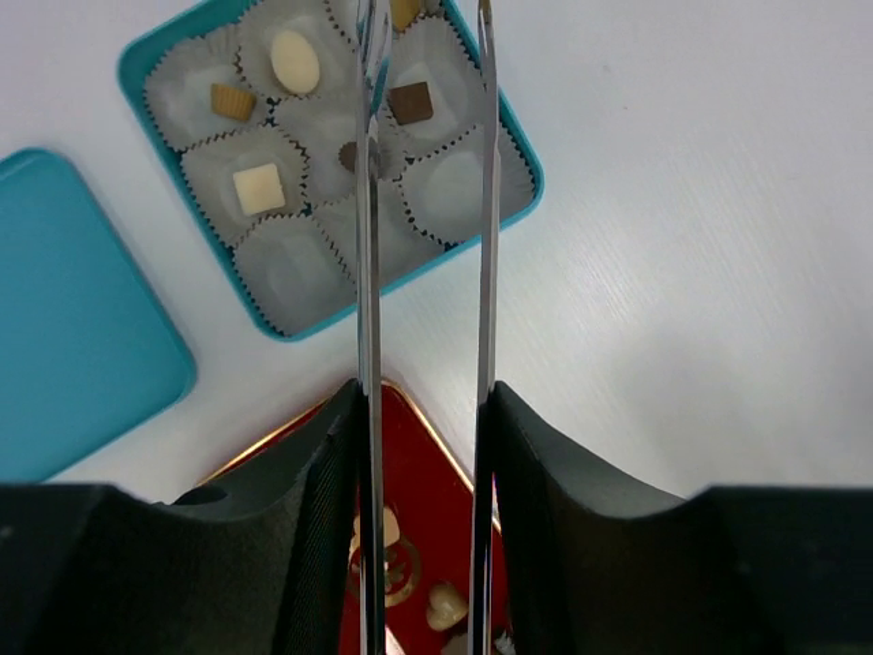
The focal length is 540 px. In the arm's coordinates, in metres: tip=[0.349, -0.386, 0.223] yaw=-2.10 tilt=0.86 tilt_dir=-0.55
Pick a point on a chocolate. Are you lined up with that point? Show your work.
Chocolate: pixel (411, 101)
Where the gripper would land if lowered vertically: (421, 351)
Error right in the image: about -0.006 m
Error up in the image: about 0.155 m
Image right, in the arm's axes = (cos(yaw), sin(yaw)) = (cos(-2.10), sin(-2.10)) = (-0.505, -0.863)
Image up, in the arm's axes = (-sin(yaw), cos(yaw)) = (0.863, -0.505)
Move = error right * image right + error up * image up = -0.006 * (-0.505, -0.863) + 0.155 * (0.863, -0.505) = (0.137, -0.073) m
Target = tip + move = (0.349, -0.386) + (0.137, -0.073) = (0.486, -0.459) m
Distance to move = sqrt(0.137^2 + (-0.073)^2) = 0.155 m
Lined up (within 0.02 m)? 0.155 >= 0.02, so no
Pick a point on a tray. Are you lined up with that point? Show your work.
Tray: pixel (96, 358)
Where the gripper would land if lowered vertically: (421, 351)
Error right in the image: about -0.214 m
Error up in the image: about -0.004 m
Image right, in the arm's axes = (cos(yaw), sin(yaw)) = (cos(-2.10), sin(-2.10)) = (-0.505, -0.863)
Image up, in the arm's axes = (-sin(yaw), cos(yaw)) = (0.863, -0.505)
Move = error right * image right + error up * image up = -0.214 * (-0.505, -0.863) + (-0.004) * (0.863, -0.505) = (0.105, 0.187) m
Target = tip + move = (0.349, -0.386) + (0.105, 0.187) = (0.454, -0.199) m
Distance to move = sqrt(0.105^2 + 0.187^2) = 0.214 m
Lined up (within 0.02 m)? 0.214 >= 0.02, so no
